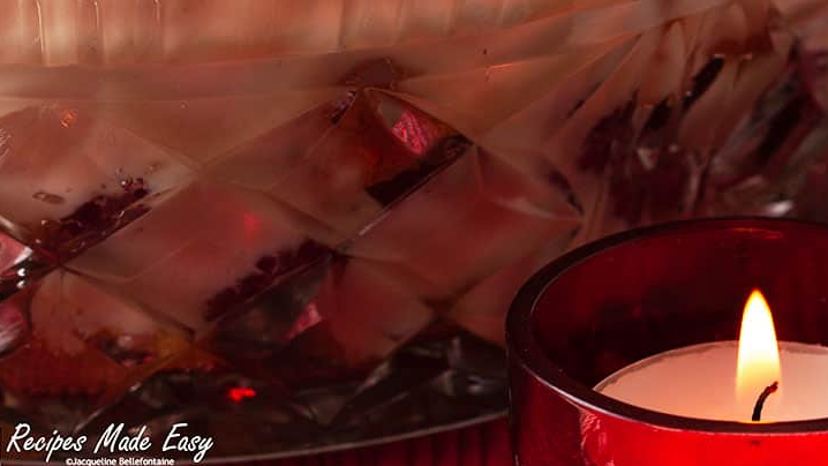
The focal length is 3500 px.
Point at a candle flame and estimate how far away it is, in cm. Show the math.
Position in the image: (757, 353)
Edge pixels: (749, 416), (759, 292)
Span in the image = sqrt((759 - 749)^2 + (416 - 292)^2) = 124 px
Actual span ≈ 1.4 cm
Distance = focal length * actual span / span in the image = 3500 * 1.4 / 124 = 39.5 cm
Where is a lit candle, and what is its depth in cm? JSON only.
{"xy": [758, 377], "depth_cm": 38.3}
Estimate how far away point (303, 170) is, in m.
0.390
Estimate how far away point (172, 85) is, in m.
0.381
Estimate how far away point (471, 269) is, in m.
0.409
